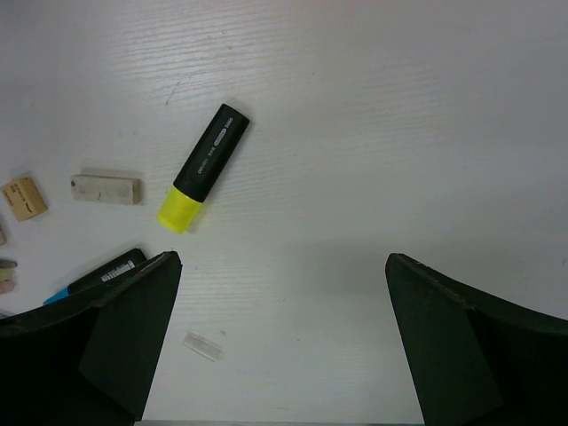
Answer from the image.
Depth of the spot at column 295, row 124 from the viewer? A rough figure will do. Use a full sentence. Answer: The spot at column 295, row 124 appears at a camera distance of 0.26 metres.
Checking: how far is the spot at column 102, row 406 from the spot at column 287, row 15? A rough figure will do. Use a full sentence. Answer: The spot at column 102, row 406 and the spot at column 287, row 15 sit about 0.25 metres from each other.
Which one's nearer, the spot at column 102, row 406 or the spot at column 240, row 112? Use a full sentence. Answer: In the depth comparison of the spot at column 102, row 406 and the spot at column 240, row 112, the closer one is the spot at column 102, row 406.
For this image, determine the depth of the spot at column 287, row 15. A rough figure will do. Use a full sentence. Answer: The spot at column 287, row 15 has a depth from the camera of 0.24 metres.
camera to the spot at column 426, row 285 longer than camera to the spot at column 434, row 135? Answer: No
